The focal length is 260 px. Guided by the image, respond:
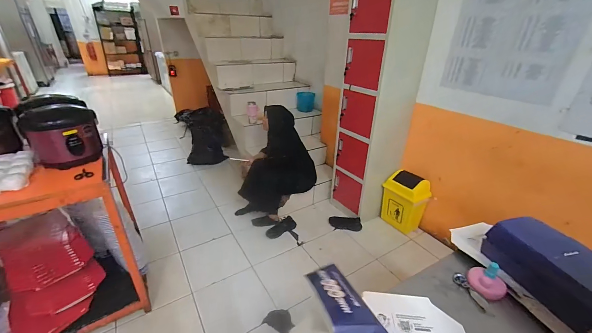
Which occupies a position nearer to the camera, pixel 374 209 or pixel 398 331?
pixel 398 331

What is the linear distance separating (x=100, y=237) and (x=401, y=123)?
1989 millimetres

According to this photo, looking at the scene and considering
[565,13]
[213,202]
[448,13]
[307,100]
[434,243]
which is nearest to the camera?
[565,13]

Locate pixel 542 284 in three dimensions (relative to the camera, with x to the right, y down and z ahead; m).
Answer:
(0.626, 0.300, 0.664)

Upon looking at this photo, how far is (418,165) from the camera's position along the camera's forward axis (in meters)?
1.98

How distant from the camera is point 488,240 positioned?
793 millimetres

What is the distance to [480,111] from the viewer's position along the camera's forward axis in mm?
1639

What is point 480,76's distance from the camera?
5.010 feet

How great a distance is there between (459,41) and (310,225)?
160.8cm

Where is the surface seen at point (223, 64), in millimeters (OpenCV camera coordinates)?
(-714, -1000, 2559)

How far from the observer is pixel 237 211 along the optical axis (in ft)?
7.16

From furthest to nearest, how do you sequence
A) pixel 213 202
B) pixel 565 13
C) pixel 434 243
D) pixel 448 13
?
pixel 213 202
pixel 434 243
pixel 448 13
pixel 565 13

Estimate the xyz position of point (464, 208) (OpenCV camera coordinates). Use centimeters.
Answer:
(119.5, 29.5, 184.7)

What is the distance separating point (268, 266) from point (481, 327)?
4.445ft

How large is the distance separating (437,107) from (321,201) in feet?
3.72

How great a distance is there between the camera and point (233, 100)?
2.51 m

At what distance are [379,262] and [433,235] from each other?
1.921 feet

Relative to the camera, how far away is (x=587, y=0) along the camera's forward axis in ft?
3.42

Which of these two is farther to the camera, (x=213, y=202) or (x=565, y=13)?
(x=213, y=202)

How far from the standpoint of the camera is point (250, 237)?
2.01 metres

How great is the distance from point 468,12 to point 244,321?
2122 millimetres

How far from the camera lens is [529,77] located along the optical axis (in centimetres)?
132.5

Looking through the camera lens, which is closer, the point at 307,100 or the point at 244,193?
the point at 244,193
